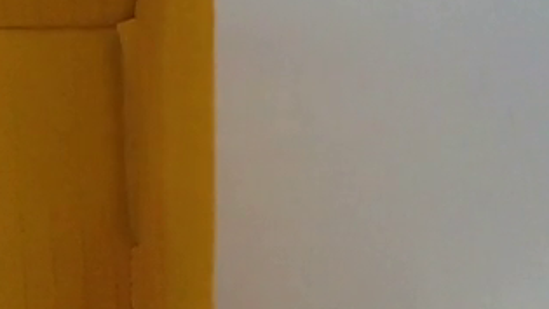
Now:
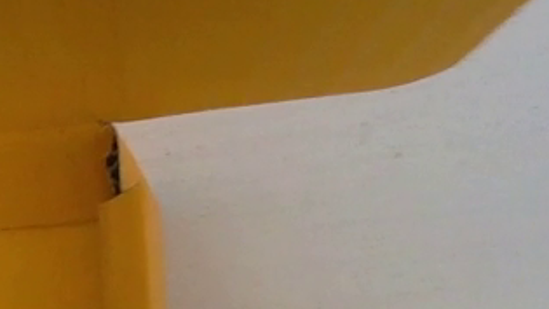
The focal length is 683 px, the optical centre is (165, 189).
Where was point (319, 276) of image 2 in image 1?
[410, 234]
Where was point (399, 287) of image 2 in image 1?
[492, 258]
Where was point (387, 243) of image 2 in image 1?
[487, 208]
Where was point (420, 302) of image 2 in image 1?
[511, 278]
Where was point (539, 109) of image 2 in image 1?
out of view
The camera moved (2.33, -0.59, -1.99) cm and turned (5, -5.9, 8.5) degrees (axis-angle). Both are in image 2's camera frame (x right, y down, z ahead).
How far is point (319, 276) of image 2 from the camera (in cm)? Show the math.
Same point in image 1: (410, 234)
Lens distortion: small
Without the rotation = (410, 234) rotated by (-5, 5.9, -8.5) degrees = (504, 253)
Parallax in x = 504 - 319 = 185 px
Pixels from centre = 504 - 165 = 339 px
Depth = (focal length · move right - pixels from centre · move ahead) / parallax = (683 · 2.33 - 339 · (-1.99)) / 185 = (1591.39 - (-674.61)) / 185 = 2266 / 185 = 12.2 cm
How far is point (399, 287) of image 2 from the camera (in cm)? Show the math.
Same point in image 1: (492, 258)
Lens distortion: small
Without the rotation = (492, 258) rotated by (-5, 5.9, -8.5) degrees = (599, 266)
Parallax in x = 599 - 399 = 200 px
Pixels from centre = 599 - 165 = 434 px
Depth = (focal length · move right - pixels from centre · move ahead) / parallax = (683 · 2.33 - 434 · (-1.99)) / 200 = (1591.39 - (-863.66)) / 200 = 2455.05 / 200 = 12.3 cm
